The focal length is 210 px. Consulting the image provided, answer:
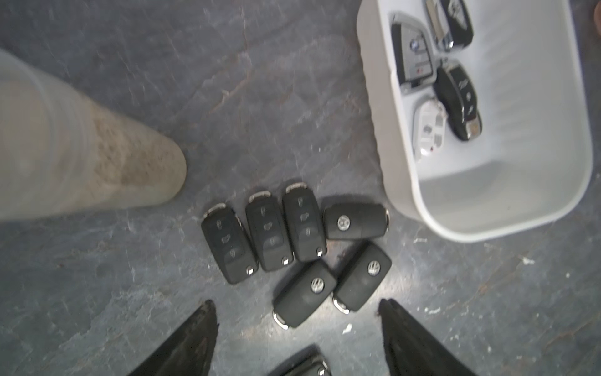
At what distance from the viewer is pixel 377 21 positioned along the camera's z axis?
163 millimetres

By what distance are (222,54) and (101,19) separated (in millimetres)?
112

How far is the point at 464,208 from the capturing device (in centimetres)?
22.6

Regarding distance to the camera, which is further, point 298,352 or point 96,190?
point 298,352

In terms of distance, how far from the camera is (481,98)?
232 mm

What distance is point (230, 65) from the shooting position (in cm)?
20.8

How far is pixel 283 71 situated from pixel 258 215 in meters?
0.137

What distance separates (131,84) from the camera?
0.650ft

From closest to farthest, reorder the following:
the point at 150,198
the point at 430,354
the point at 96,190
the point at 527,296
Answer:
the point at 430,354 < the point at 96,190 < the point at 150,198 < the point at 527,296

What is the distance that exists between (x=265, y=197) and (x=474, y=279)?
24.5 centimetres

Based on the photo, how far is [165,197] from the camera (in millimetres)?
188

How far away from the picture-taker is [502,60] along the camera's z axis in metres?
0.216

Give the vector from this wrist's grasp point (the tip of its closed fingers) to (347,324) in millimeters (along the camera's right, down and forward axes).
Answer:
(51, 80, 123)

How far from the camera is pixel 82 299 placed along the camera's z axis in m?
0.192

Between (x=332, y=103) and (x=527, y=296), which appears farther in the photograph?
(x=527, y=296)

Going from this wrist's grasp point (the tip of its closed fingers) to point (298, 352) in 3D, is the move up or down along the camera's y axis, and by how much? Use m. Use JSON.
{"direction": "down", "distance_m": 0.103}

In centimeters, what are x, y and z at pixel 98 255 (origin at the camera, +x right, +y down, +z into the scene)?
(-18.5, 5.7, 19.4)

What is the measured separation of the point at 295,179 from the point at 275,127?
5.3 cm

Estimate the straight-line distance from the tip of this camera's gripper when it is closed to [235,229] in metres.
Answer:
0.113

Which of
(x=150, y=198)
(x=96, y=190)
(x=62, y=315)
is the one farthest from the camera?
(x=62, y=315)

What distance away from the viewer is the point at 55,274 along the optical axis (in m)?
0.190

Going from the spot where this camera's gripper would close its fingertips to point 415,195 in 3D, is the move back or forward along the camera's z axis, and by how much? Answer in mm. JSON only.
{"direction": "forward", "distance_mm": 62}

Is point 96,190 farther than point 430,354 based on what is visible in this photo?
Yes

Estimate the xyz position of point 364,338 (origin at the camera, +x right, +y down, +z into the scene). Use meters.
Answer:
(0.069, 0.145, 0.220)

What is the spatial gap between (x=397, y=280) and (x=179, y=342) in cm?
21.7

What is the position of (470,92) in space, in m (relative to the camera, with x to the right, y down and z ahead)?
(0.172, -0.092, 0.210)

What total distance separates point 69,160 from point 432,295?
303 mm
